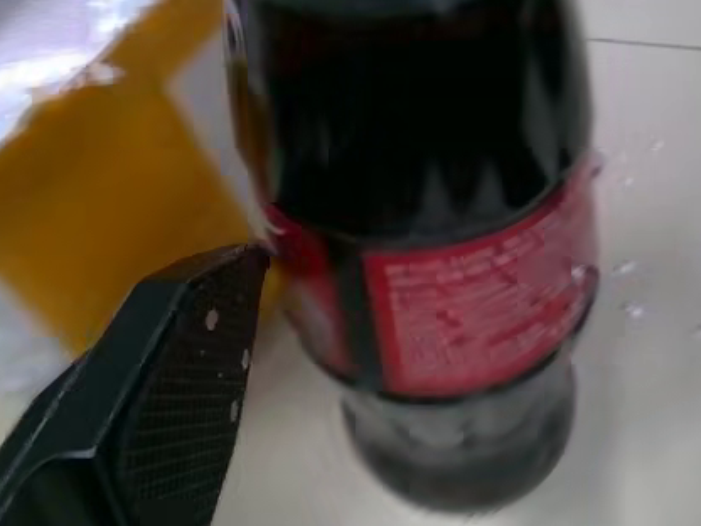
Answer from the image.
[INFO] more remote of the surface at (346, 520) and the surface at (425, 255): The surface at (346, 520)
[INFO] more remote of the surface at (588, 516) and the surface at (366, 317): The surface at (588, 516)
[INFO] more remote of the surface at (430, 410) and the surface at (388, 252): The surface at (430, 410)
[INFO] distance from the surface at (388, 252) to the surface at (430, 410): 3.9 cm
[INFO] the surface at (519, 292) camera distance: 9.7 cm
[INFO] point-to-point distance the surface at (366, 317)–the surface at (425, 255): 1.6 cm
